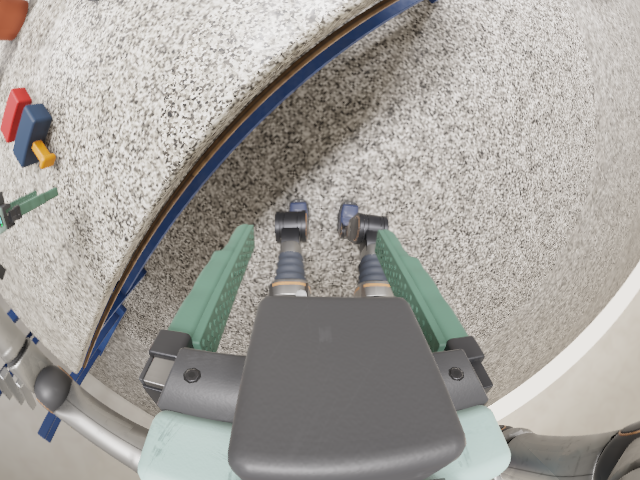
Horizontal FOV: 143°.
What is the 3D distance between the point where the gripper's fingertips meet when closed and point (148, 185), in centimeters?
37.8

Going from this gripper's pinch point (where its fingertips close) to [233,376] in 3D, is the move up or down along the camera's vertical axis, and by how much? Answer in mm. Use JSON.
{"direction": "down", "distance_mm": 34}

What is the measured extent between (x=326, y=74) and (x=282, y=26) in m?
0.861

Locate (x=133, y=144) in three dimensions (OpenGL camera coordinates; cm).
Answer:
(-32.4, 16.6, -34.2)

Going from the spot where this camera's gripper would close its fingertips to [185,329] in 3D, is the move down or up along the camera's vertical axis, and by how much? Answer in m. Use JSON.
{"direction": "down", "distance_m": 0.032}

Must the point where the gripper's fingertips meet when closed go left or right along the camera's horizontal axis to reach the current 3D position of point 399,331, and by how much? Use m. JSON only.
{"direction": "right", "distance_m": 0.017}

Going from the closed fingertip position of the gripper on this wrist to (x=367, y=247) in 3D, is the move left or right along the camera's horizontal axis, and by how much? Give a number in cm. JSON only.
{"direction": "right", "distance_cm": 15.3}

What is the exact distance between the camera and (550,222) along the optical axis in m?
1.384

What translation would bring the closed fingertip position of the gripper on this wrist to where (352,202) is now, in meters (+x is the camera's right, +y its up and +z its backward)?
(0.167, 0.188, -1.110)

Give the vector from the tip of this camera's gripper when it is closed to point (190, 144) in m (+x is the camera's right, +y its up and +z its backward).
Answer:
(-0.204, 0.151, -0.186)

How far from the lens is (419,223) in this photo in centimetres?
135.9

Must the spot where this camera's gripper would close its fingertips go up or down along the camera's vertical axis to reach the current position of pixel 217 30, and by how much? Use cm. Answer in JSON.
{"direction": "up", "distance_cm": 31.6}

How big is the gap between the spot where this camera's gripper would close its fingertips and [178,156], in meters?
0.327

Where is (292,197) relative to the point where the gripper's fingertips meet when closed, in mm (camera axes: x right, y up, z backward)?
(-135, 212, -1104)

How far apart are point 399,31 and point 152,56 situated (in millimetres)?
1148

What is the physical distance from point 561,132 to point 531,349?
242.8cm

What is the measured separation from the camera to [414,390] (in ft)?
0.100

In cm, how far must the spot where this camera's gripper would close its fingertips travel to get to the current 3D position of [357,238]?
69.2

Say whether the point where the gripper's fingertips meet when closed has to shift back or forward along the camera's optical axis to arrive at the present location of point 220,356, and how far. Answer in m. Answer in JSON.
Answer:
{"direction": "back", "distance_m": 0.111}

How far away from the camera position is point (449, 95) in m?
1.048
